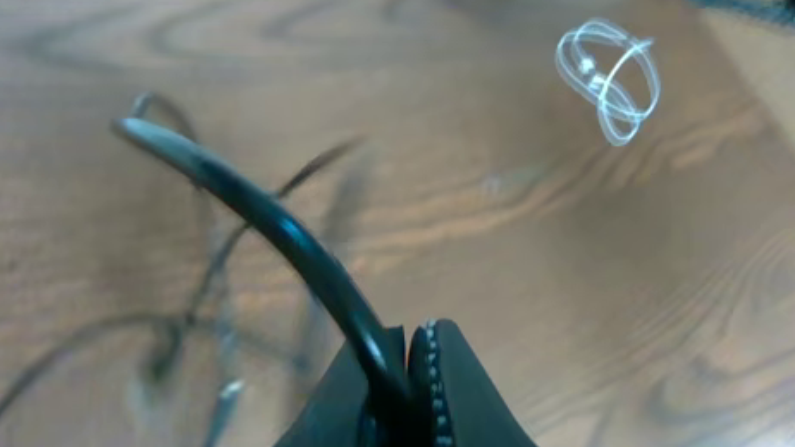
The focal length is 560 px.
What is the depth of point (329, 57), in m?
0.55
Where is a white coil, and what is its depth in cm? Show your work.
Position in the image: (577, 66)
Endpoints: (583, 26), (648, 114)
Apparent size = sqrt((648 - 583)^2 + (114 - 26)^2) = 109 px
Real size ≈ 14.2 cm
Distance = focal length * real size / apparent size = 560 * 14.2 / 109 = 73.0 cm
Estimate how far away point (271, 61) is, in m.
0.52
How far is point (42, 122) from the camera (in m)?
0.41
